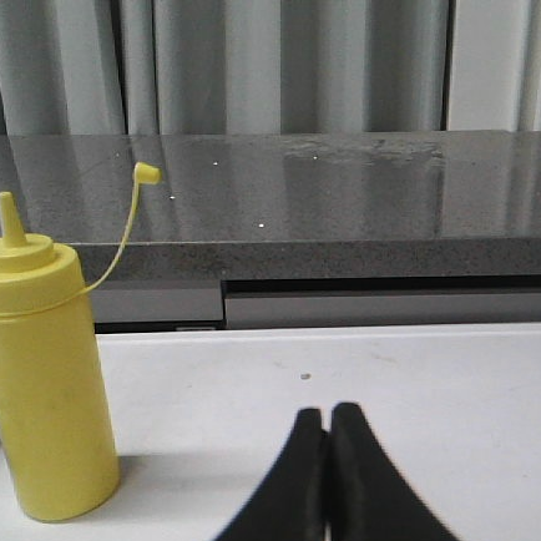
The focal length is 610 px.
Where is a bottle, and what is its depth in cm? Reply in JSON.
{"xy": [25, 298], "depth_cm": 32.2}
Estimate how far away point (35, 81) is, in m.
1.129
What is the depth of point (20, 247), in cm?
33.3
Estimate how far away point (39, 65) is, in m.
1.126
